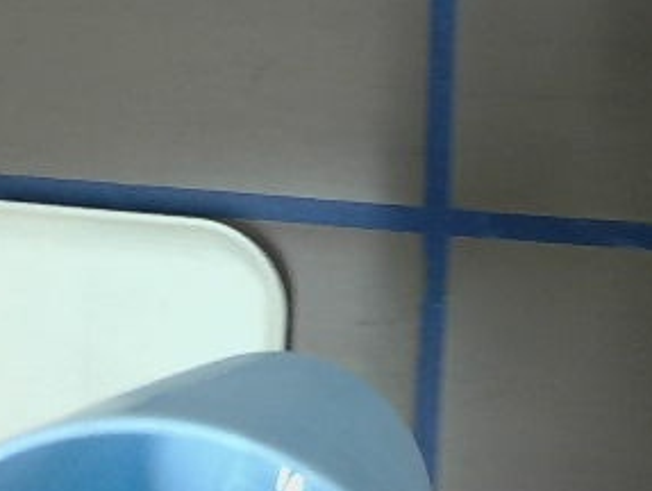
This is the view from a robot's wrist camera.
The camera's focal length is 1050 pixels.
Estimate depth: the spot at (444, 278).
0.395 metres.

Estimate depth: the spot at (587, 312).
0.391 metres.

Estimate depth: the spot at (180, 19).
0.399 metres.

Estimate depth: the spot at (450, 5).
0.389 metres.

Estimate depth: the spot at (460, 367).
0.397 metres.

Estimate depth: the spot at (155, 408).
0.145 metres.

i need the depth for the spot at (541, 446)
0.396 metres.

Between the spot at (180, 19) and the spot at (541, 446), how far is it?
0.211 metres.

